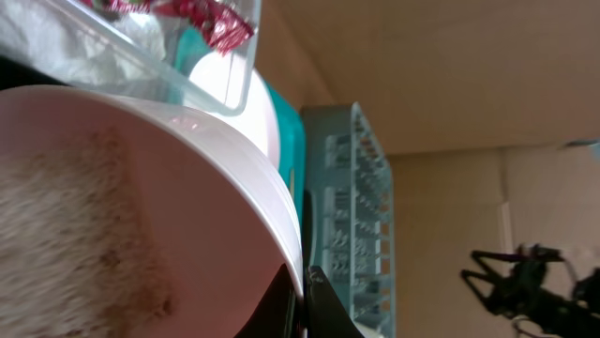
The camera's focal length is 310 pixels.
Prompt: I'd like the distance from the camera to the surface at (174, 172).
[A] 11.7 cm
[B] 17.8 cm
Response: A

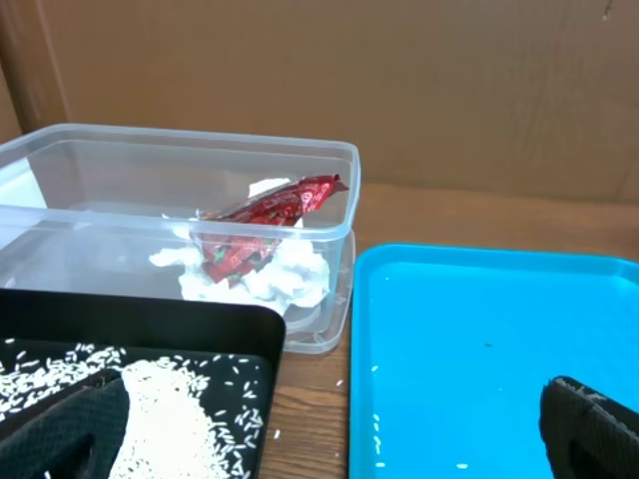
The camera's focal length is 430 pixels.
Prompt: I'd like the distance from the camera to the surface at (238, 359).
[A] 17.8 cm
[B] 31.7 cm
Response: B

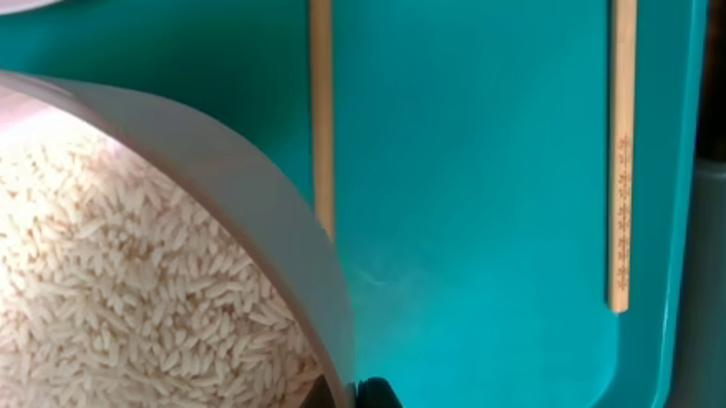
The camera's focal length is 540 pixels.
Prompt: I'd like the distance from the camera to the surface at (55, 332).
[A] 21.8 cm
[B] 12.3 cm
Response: B

